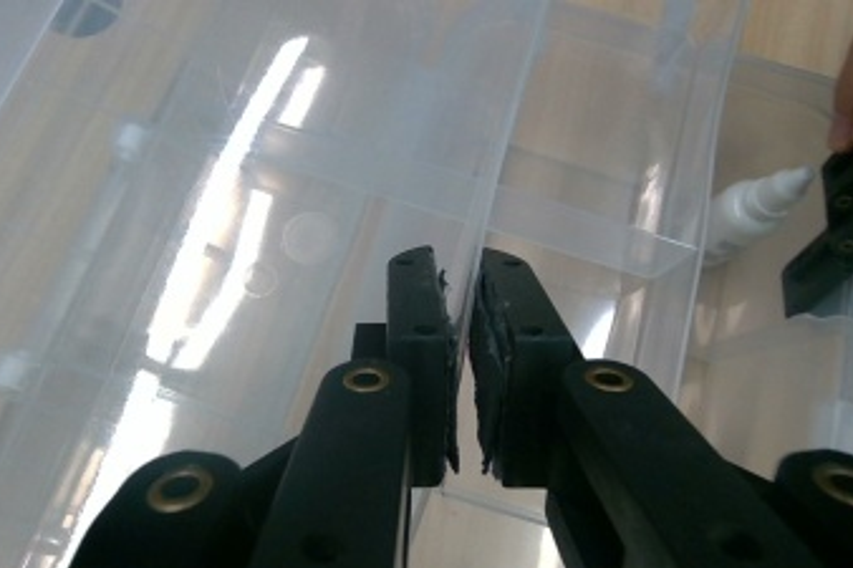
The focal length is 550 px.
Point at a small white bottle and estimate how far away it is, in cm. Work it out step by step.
Pixel: (753, 205)
Opposite edges: (707, 237), (812, 167)
Size in the image = √((812 − 707)² + (237 − 167)²) = 126 px
Real size ≈ 5.8 cm
Distance = focal length × real size / size in the image = 550 × 5.8 / 126 = 25.3 cm
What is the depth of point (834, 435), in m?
0.20
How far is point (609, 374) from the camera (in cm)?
7.4
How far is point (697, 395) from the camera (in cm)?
29.4
